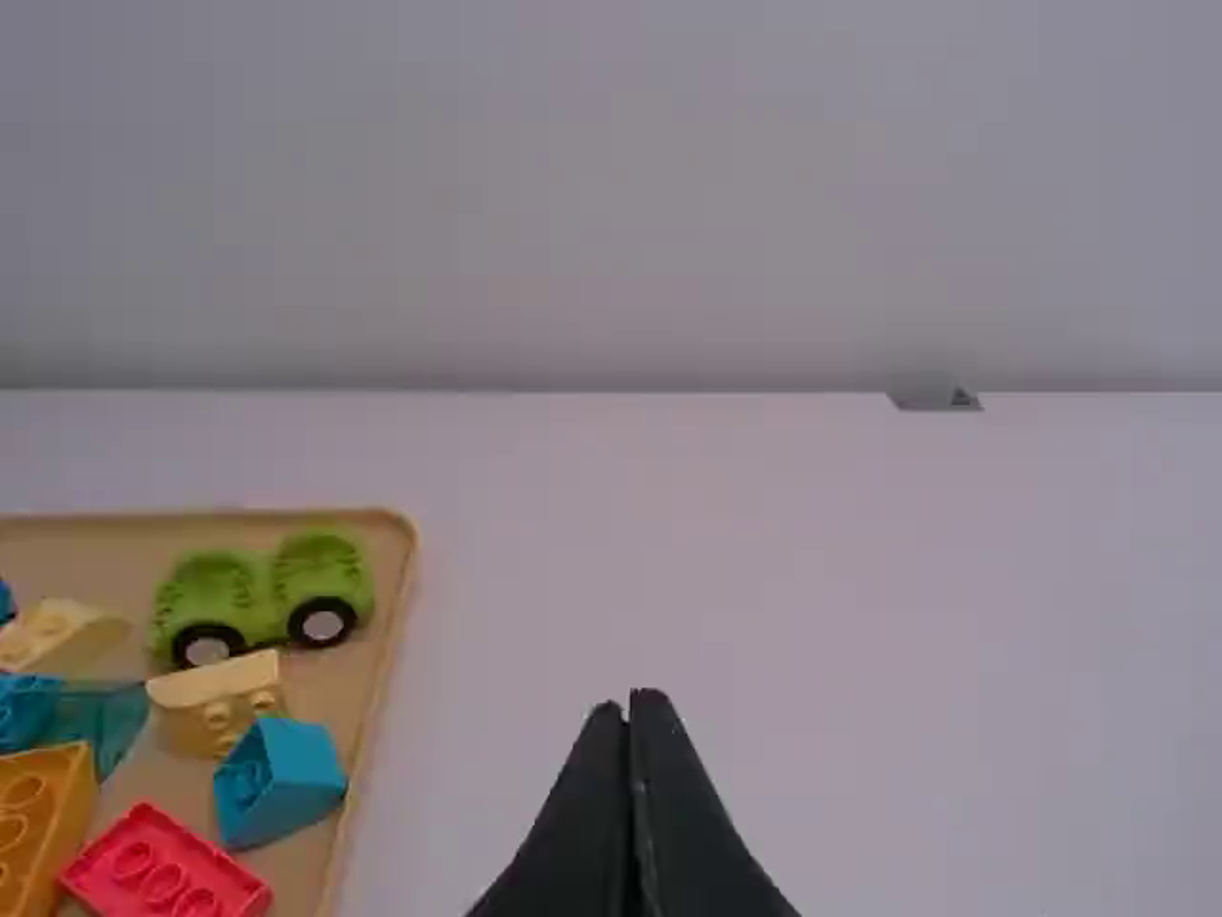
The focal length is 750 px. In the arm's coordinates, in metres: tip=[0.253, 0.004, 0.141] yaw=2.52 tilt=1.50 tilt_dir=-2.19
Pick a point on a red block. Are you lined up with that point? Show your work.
Red block: at (167, 870)
Going straight down, the gripper lands: below the image
Gap right in the image ≈ -0.153 m
Gap up in the image ≈ 0.080 m
Image right, in the arm's axes = (cos(yaw), sin(yaw)) = (cos(2.52), sin(2.52)) = (-0.813, 0.582)
Image up, in the arm's axes = (-sin(yaw), cos(yaw)) = (-0.582, -0.813)
Move = gap right × image right + gap up × image up = -0.153 × (-0.813, 0.582) + 0.080 × (-0.582, -0.813) = (0.078, -0.154) m
Target = tip + move = (0.253, 0.004) + (0.078, -0.154) = (0.331, -0.150) m
Length of the move = √(0.078² + (-0.154)²) = 0.173 m
Lined up (within 0.02 m)? 0.173 ≥ 0.02, so no
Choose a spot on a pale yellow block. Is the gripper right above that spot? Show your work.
Pale yellow block: at (218, 702)
Going straight down, the gripper lands: below the image
Gap right in the image ≈ -0.156 m
Gap up in the image ≈ 0.134 m
Image right, in the arm's axes = (cos(yaw), sin(yaw)) = (cos(2.52), sin(2.52)) = (-0.813, 0.582)
Image up, in the arm's axes = (-sin(yaw), cos(yaw)) = (-0.582, -0.813)
Move = gap right × image right + gap up × image up = -0.156 × (-0.813, 0.582) + 0.134 × (-0.582, -0.813) = (0.049, -0.200) m
Target = tip + move = (0.253, 0.004) + (0.049, -0.200) = (0.302, -0.196) m
Length of the move = √(0.049² + (-0.200)²) = 0.206 m
Lined up (within 0.02 m)? 0.206 ≥ 0.02, so no
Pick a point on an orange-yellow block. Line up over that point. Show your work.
Orange-yellow block: at (39, 822)
Going straight down, the gripper lands: below the image
Gap right in the image ≈ -0.200 m
Gap up in the image ≈ 0.093 m
Image right, in the arm's axes = (cos(yaw), sin(yaw)) = (cos(2.52), sin(2.52)) = (-0.813, 0.582)
Image up, in the arm's axes = (-sin(yaw), cos(yaw)) = (-0.582, -0.813)
Move = gap right × image right + gap up × image up = -0.200 × (-0.813, 0.582) + 0.093 × (-0.582, -0.813) = (0.108, -0.192) m
Target = tip + move = (0.253, 0.004) + (0.108, -0.192) = (0.361, -0.188) m
Length of the move = √(0.108² + (-0.192)²) = 0.220 m
Lined up to begin with (within 0.02 m)? 0.220 ≥ 0.02, so no
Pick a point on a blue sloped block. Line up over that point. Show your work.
Blue sloped block: at (281, 778)
Going straight down, the gripper lands: below the image
Gap right in the image ≈ -0.121 m
Gap up in the image ≈ 0.104 m
Image right, in the arm's axes = (cos(yaw), sin(yaw)) = (cos(2.52), sin(2.52)) = (-0.813, 0.582)
Image up, in the arm's axes = (-sin(yaw), cos(yaw)) = (-0.582, -0.813)
Move = gap right × image right + gap up × image up = -0.121 × (-0.813, 0.582) + 0.104 × (-0.582, -0.813) = (0.038, -0.155) m
Target = tip + move = (0.253, 0.004) + (0.038, -0.155) = (0.291, -0.151) m
Length of the move = √(0.038² + (-0.155)²) = 0.160 m
Lined up to begin with (within 0.02 m)? 0.160 ≥ 0.02, so no
